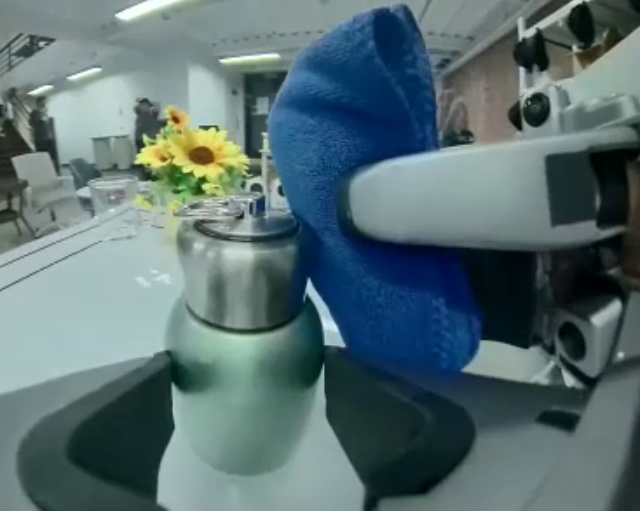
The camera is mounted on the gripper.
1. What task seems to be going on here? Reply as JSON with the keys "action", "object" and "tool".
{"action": "wiping", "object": "green and silver bottle", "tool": "blue cloth"}
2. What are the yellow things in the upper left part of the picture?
They are sunflowers, either real or artificial.
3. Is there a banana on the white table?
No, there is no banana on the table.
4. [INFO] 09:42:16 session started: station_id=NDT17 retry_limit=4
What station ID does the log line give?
The station ID is NDT17.
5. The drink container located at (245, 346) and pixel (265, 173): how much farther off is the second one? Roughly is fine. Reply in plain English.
Just about 129 inches.
